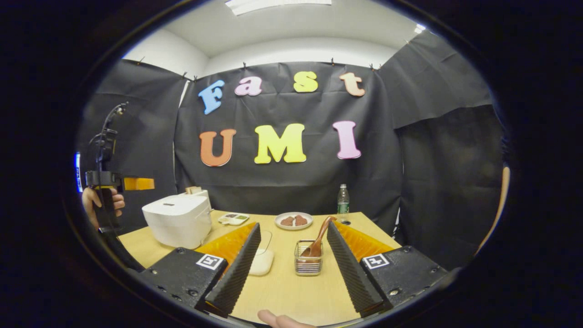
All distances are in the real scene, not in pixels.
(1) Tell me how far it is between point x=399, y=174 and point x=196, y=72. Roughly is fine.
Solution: 213 centimeters
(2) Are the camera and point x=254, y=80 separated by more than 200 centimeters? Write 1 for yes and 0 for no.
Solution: 0
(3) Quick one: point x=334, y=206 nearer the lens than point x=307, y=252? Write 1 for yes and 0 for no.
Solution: 0
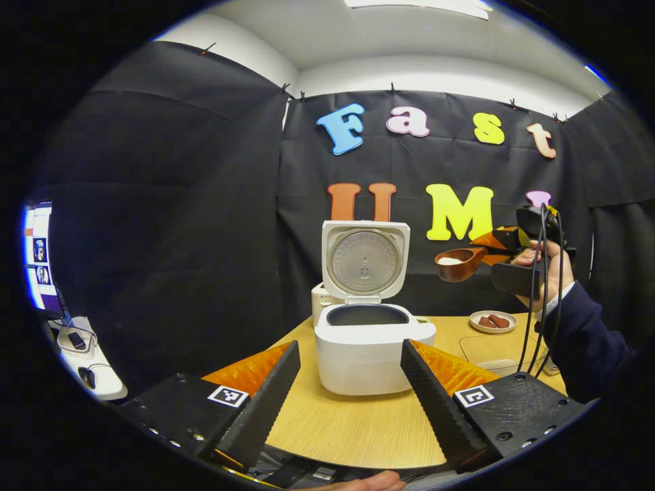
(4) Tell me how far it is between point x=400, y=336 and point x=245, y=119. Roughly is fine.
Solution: 106 centimeters
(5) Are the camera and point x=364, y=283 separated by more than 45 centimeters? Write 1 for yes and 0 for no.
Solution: 1
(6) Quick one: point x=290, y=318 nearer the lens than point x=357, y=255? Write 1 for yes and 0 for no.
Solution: 0
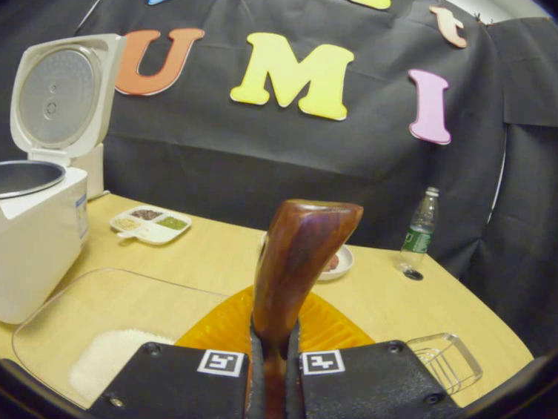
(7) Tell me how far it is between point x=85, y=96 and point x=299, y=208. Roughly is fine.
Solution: 39 centimeters
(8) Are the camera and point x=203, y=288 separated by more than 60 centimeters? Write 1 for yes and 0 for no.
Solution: 0
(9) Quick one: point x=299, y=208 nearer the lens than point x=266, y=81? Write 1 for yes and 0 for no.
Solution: 1
